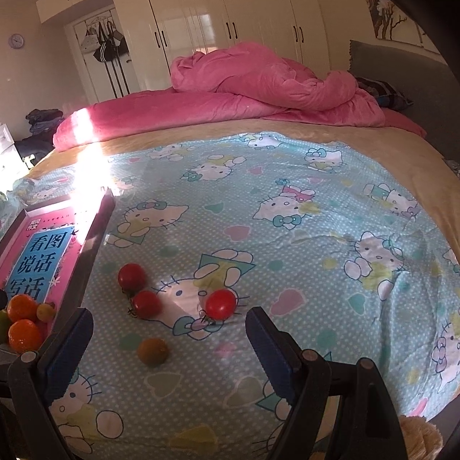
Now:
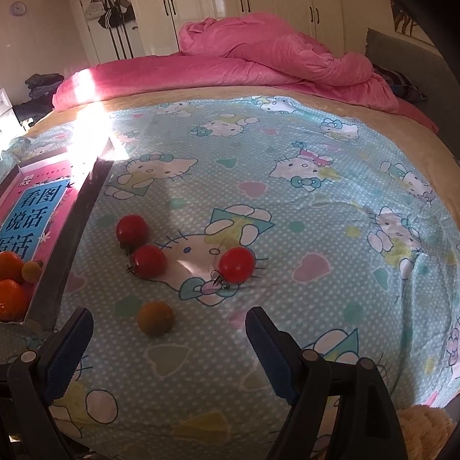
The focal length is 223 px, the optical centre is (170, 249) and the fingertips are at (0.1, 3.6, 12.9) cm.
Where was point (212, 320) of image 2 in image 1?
[200, 352]
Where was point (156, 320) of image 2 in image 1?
[154, 353]
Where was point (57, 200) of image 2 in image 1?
[64, 246]
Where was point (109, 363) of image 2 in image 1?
[115, 389]
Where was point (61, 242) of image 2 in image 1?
[70, 287]
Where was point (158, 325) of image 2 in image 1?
[156, 357]
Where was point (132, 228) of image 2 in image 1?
[131, 275]
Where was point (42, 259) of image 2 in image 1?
[54, 301]
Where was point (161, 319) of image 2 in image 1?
[158, 352]
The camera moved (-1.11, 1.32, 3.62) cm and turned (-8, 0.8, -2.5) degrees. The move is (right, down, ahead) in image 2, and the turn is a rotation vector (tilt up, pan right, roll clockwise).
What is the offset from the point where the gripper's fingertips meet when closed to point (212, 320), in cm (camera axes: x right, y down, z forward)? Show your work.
In image 1: (200, 352)
Lens distortion: small
Without the rotation = (200, 352) rotated by (8, -0.8, 2.5) degrees = (192, 317)
Parallax in x = 192 - 212 = -20 px
Pixels from centre = 192 - 170 = 22 px
Depth = (focal length · move right - pixels from centre · move ahead) / parallax = (223 · (-1.11) - 22 · 3.62) / (-20) = (-247.53 - 79.64) / (-20) = -327.17 / (-20) = 16.4 cm
Right of the camera ≈ 3.2 cm
Down from the camera ≈ 5.5 cm
From the fingertips = (right, down, depth) - fingertips = (3.2, 5.5, 16.4) - (0.1, 3.6, 12.9) = (3.1, 1.9, 3.5) cm
Between the fingers? no
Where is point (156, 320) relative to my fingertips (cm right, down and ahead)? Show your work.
In image 1: (154, 353)
Lens distortion: small
Without the rotation = (154, 353) rotated by (8, -0.8, 2.5) degrees = (148, 316)
Parallax in x = 148 - 156 = -8 px, too small to triangulate
Depth by eye ≈ 15.7 cm
Right of the camera ≈ -1.0 cm
Down from the camera ≈ 5.2 cm
From the fingertips = (right, down, depth) - fingertips = (-1.0, 5.2, 15.7) - (0.1, 3.6, 12.9) = (-1.1, 1.6, 2.8) cm
Between the fingers? no
